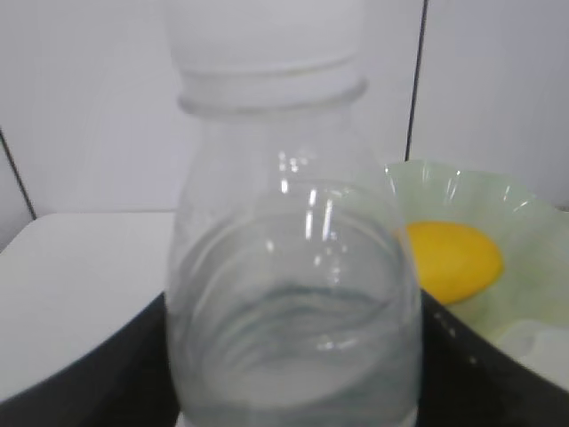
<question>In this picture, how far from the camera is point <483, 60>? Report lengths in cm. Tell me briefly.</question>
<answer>The depth of point <483, 60> is 36.4 cm.</answer>
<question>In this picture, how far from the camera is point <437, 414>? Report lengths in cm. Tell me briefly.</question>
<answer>The depth of point <437, 414> is 9.0 cm.</answer>
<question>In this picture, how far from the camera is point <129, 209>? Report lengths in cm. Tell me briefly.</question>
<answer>The depth of point <129, 209> is 46.1 cm.</answer>
